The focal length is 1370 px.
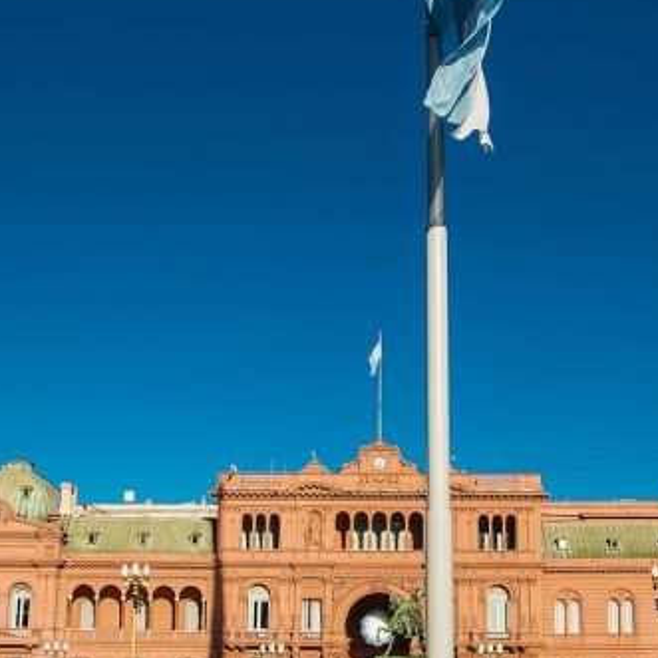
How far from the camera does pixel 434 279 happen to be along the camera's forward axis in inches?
1476

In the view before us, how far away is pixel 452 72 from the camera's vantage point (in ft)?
122

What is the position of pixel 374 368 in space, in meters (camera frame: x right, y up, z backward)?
(2.62, -2.28, -79.78)

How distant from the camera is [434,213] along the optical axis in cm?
3785

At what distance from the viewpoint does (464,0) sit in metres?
37.8

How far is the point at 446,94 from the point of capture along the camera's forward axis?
37.1 meters

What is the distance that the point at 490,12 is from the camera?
1449 inches

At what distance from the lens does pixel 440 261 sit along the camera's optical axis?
3751cm

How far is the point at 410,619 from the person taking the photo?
186 ft

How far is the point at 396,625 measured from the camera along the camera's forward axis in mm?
56504
